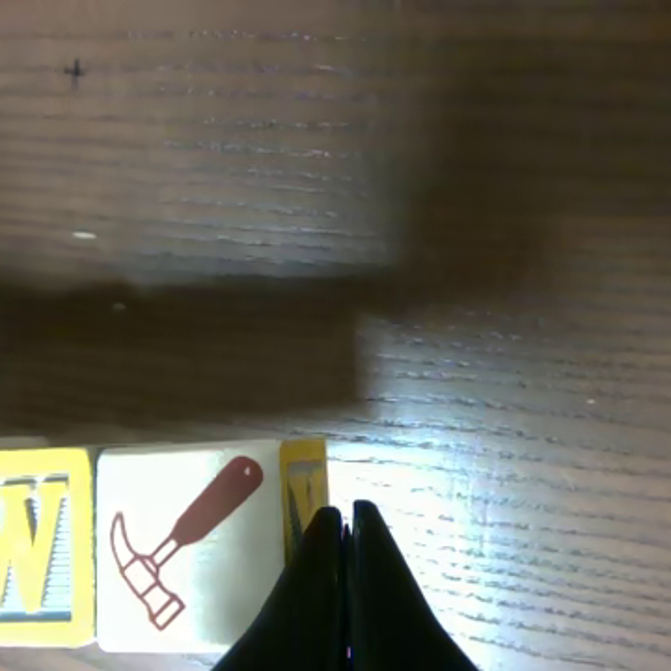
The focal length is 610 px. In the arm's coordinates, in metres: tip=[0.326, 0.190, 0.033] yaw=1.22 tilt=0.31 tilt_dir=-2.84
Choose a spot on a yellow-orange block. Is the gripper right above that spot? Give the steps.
Yellow-orange block: at (13, 519)
Where the gripper would land: (366, 452)
Offset right in the image ≈ -0.045 m
Offset up in the image ≈ 0.008 m, after correcting for the viewing angle (in raw pixels, the point is below the landing spot)
Image right, in the arm's axes = (cos(yaw), sin(yaw)) = (cos(1.22), sin(1.22)) = (0.344, 0.939)
Image up, in the arm's axes = (-sin(yaw), cos(yaw)) = (-0.939, 0.344)
Move = offset right × image right + offset up × image up = -0.045 × (0.344, 0.939) + 0.008 × (-0.939, 0.344) = (-0.023, -0.040) m
New position = tip + move = (0.326, 0.190) + (-0.023, -0.040) = (0.303, 0.150) m
Length of the move = √((-0.023)² + (-0.040)²) = 0.046 m
Lined up (within 0.02 m)? 0.046 ≥ 0.02, so no
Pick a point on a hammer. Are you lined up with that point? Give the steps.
Hammer: at (237, 478)
Where the gripper would land: (366, 452)
Offset right in the image ≈ -0.012 m
Offset up in the image ≈ 0.016 m, after correcting for the viewing angle (in raw pixels, the point is below the landing spot)
Image right, in the arm's axes = (cos(yaw), sin(yaw)) = (cos(1.22), sin(1.22)) = (0.344, 0.939)
Image up, in the arm's axes = (-sin(yaw), cos(yaw)) = (-0.939, 0.344)
Move = offset right × image right + offset up × image up = -0.012 × (0.344, 0.939) + 0.016 × (-0.939, 0.344) = (-0.019, -0.006) m
New position = tip + move = (0.326, 0.190) + (-0.019, -0.006) = (0.307, 0.184) m
Length of the move = √((-0.019)² + (-0.006)²) = 0.01992 m
Lined up (within 0.02 m)? 0.01992 < 0.02, so yes
